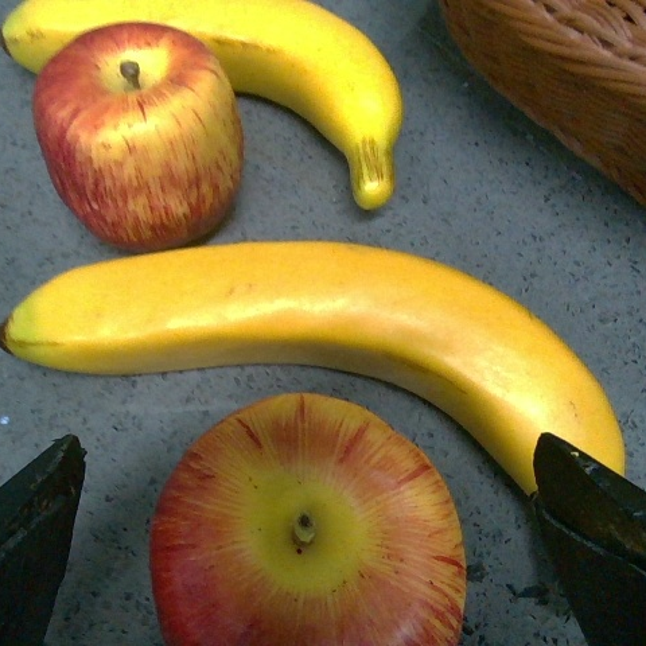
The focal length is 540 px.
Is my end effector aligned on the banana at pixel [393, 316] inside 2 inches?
yes
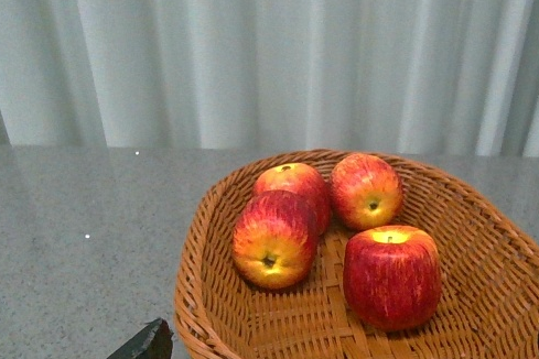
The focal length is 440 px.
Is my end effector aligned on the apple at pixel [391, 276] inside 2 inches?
no
